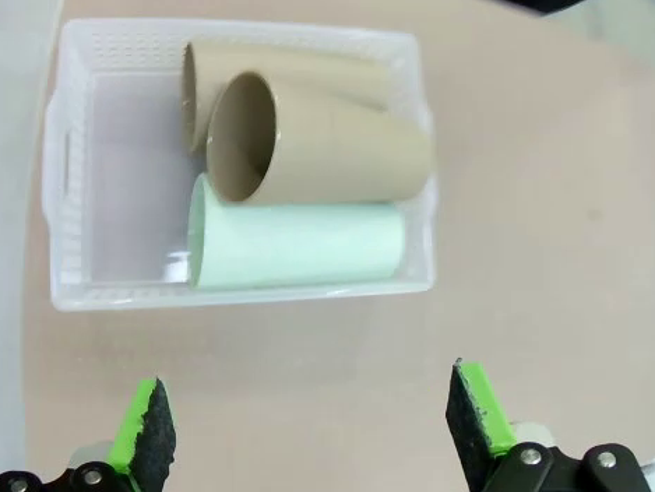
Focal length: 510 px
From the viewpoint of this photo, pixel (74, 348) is 14.7 inches away.
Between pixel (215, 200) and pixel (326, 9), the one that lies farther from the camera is pixel (326, 9).
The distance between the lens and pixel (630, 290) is 27.7 inches.
